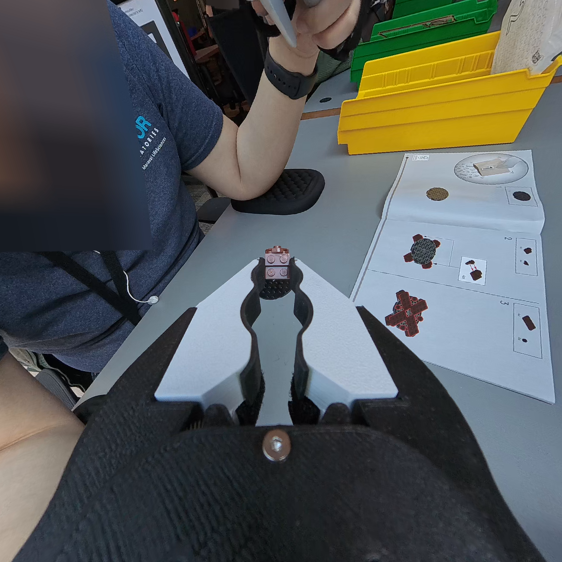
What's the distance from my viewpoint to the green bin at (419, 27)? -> Around 53.5 cm.
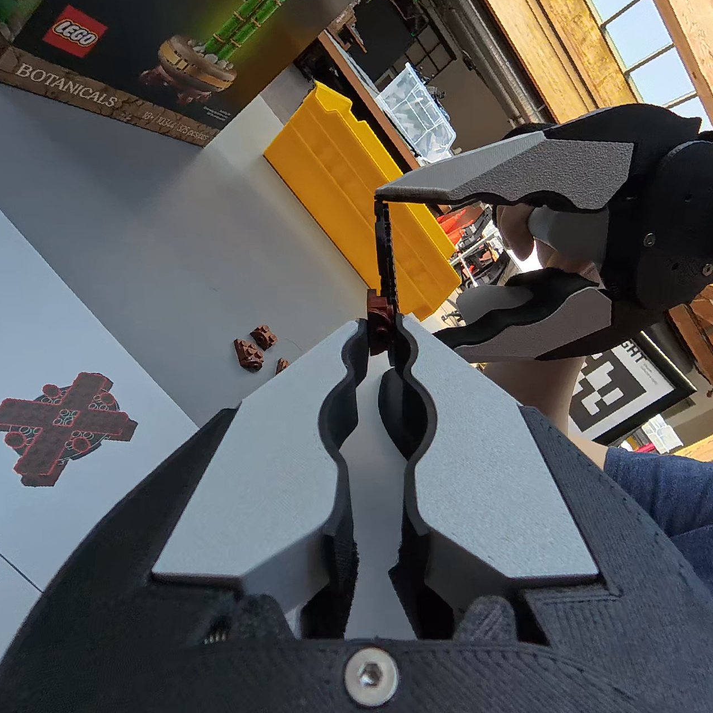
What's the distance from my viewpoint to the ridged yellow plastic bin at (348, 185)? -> Around 54.5 cm.
